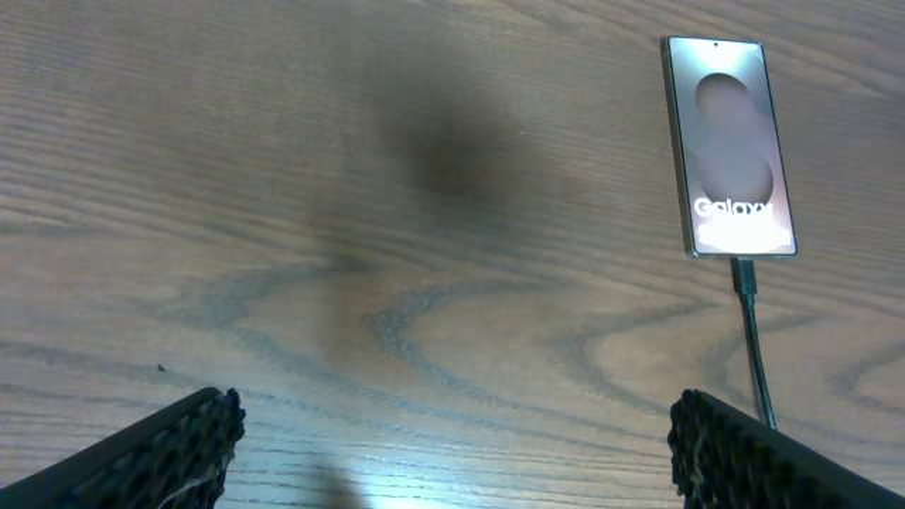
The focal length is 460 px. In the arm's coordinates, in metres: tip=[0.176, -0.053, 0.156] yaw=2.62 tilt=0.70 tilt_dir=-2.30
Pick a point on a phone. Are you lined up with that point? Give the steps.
Phone: pixel (730, 174)
Where the gripper would land if lowered vertically: (400, 382)
Error right in the picture ≈ 0.215 m
Error up in the picture ≈ 0.136 m
Picture right, in the arm's axes = (cos(yaw), sin(yaw)) = (cos(2.62), sin(2.62)) = (-0.867, 0.498)
Picture up, in the arm's axes = (-sin(yaw), cos(yaw)) = (-0.498, -0.867)
Move = error right * picture right + error up * picture up = 0.215 * (-0.867, 0.498) + 0.136 * (-0.498, -0.867) = (-0.254, -0.011) m
Target = tip + move = (0.176, -0.053) + (-0.254, -0.011) = (-0.078, -0.064) m
Distance to move = sqrt((-0.254)^2 + (-0.011)^2) = 0.254 m
Lined up (within 0.02 m)? 0.254 >= 0.02, so no
